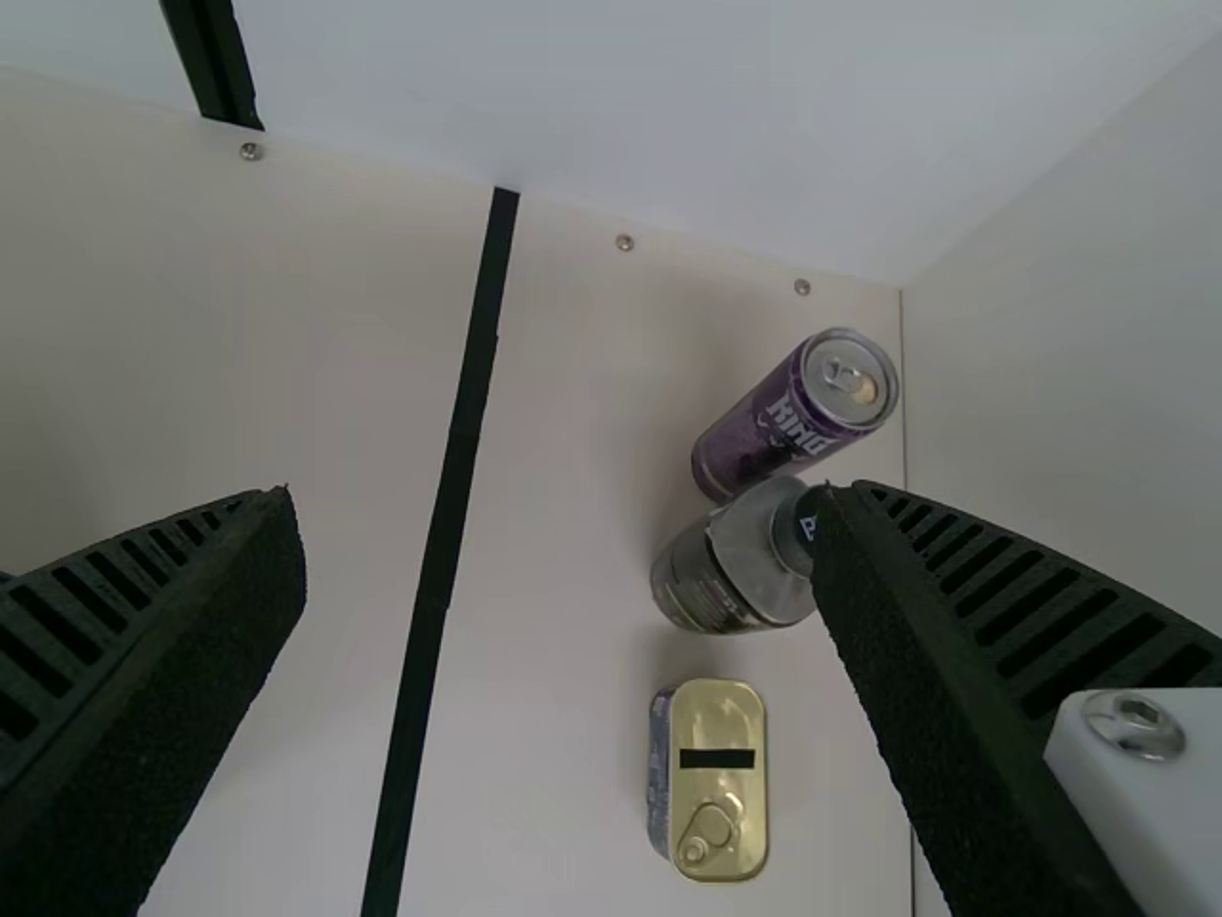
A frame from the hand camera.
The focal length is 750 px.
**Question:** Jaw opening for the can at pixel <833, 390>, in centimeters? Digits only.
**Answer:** 5.2

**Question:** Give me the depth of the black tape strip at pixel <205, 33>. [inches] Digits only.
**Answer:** 16.9

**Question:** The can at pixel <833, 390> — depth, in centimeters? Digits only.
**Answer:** 36.3

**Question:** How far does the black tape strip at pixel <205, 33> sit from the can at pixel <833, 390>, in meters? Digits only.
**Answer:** 0.408

